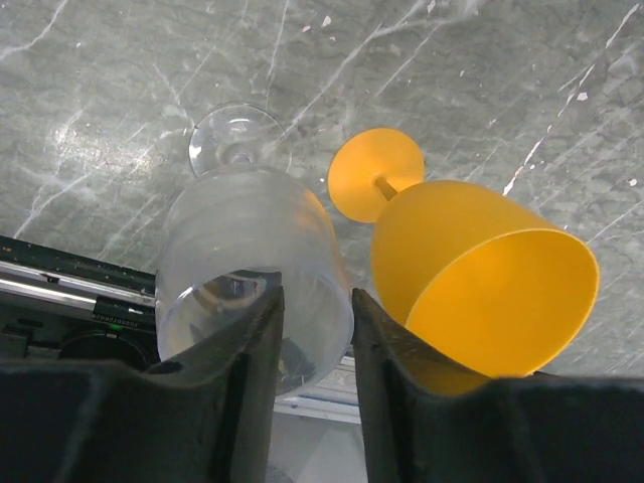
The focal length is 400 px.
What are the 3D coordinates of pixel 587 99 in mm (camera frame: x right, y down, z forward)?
(203, -111, 297)

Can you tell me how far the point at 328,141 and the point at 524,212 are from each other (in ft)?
0.509

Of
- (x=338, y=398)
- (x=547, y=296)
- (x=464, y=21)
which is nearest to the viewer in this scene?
(x=547, y=296)

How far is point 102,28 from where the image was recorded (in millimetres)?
216

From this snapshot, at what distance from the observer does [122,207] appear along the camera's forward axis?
0.268 m

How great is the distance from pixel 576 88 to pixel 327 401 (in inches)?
14.04

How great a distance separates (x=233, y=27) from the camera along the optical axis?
0.228 metres

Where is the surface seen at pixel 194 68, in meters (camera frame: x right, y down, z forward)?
(-0.076, -0.105, 0.235)

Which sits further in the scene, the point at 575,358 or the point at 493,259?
the point at 575,358

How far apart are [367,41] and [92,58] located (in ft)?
0.536

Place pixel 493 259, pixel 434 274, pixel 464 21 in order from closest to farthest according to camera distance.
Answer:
pixel 434 274 < pixel 493 259 < pixel 464 21

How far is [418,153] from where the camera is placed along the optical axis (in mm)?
291

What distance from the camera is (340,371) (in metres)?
0.394

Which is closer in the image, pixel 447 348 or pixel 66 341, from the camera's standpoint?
pixel 447 348

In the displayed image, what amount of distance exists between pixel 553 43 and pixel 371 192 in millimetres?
162

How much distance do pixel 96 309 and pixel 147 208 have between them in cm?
9.4

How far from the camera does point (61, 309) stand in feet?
0.960

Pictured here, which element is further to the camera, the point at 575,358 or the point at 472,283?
the point at 575,358

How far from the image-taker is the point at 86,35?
216mm

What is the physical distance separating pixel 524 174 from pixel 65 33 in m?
0.330

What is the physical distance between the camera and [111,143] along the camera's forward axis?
24.6cm

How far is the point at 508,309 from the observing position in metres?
0.192

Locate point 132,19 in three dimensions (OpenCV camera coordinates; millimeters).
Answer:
(-105, -125, 217)
